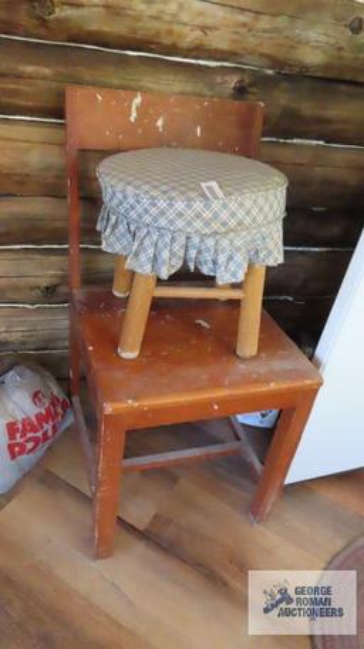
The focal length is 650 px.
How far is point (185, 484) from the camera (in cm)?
145.7
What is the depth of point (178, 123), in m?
1.215
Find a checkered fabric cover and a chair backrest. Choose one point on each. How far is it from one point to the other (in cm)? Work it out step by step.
Checkered fabric cover: pixel (188, 215), depth ≈ 94.7 cm
Chair backrest: pixel (150, 131), depth ≈ 120.5 cm
Gap across the image ≈ 20.9 cm
Depth gap = 120.5 − 94.7 = 25.8 cm
Straight-line distance = √(gap across the image² + depth gap²) = √(20.9² + 25.8²) = 33.2 cm
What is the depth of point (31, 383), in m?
1.448
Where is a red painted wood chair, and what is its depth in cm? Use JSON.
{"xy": [172, 330], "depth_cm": 119.2}
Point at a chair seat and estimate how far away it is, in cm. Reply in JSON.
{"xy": [185, 360], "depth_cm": 112.5}
